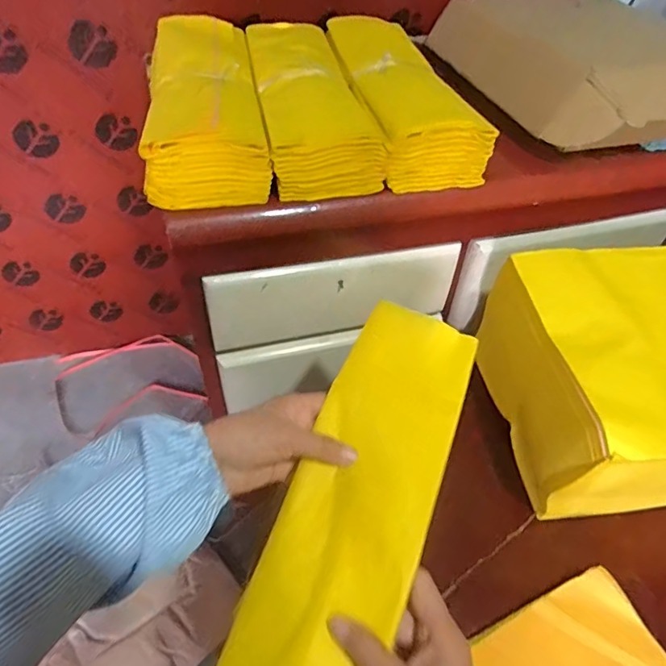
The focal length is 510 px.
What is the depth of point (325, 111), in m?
0.613
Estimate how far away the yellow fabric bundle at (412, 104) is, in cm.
66.4
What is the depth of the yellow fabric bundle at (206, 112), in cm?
61.9
